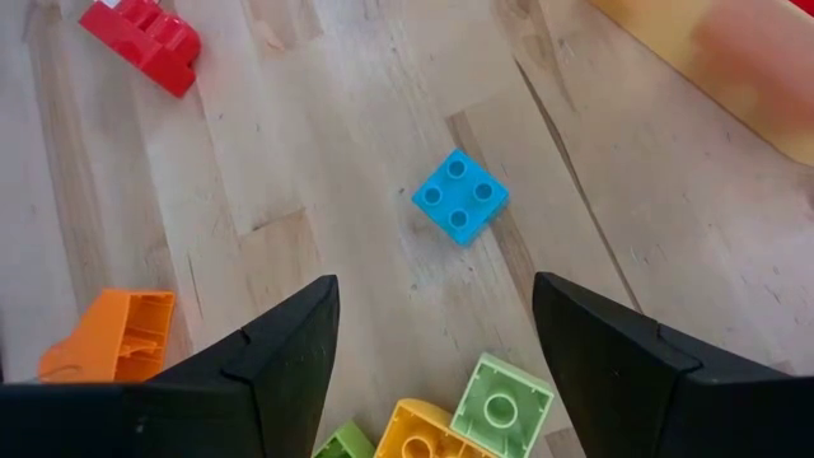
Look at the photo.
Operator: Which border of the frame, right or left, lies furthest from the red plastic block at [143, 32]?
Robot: right
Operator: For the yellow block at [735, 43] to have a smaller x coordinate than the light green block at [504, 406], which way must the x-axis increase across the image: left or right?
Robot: left
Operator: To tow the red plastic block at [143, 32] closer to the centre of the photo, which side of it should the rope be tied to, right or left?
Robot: right
